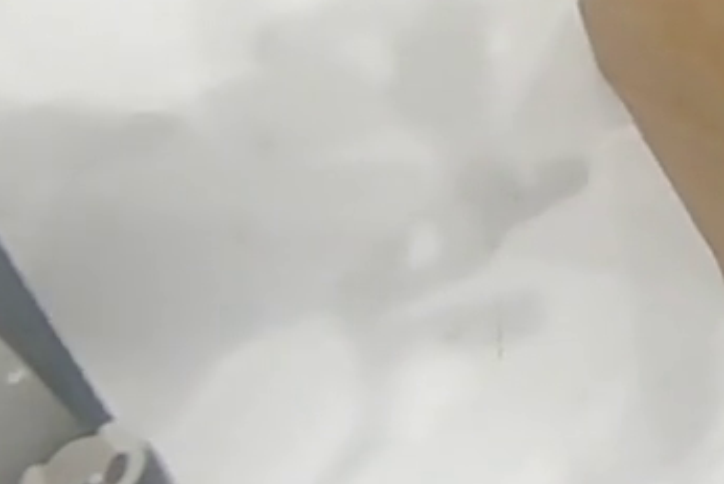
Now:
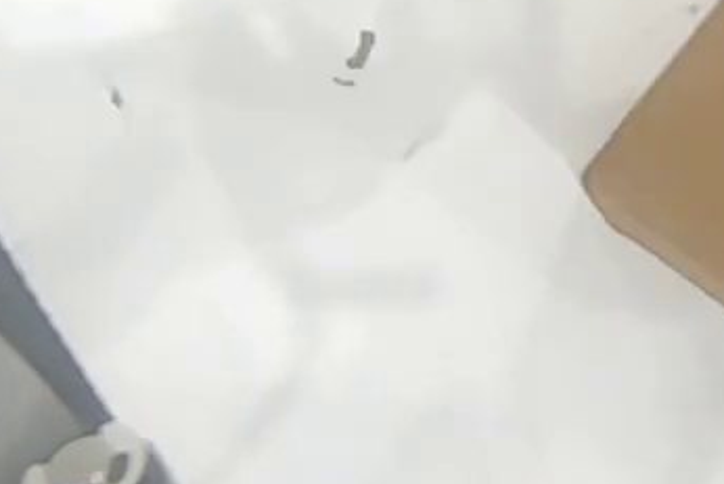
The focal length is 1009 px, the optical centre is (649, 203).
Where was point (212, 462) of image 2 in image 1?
out of view
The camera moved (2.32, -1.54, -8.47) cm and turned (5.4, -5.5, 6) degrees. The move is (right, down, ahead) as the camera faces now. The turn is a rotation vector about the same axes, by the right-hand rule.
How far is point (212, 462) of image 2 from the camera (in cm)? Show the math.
In image 1: out of view, so can't triangulate
Depth ≈ 20.7 cm
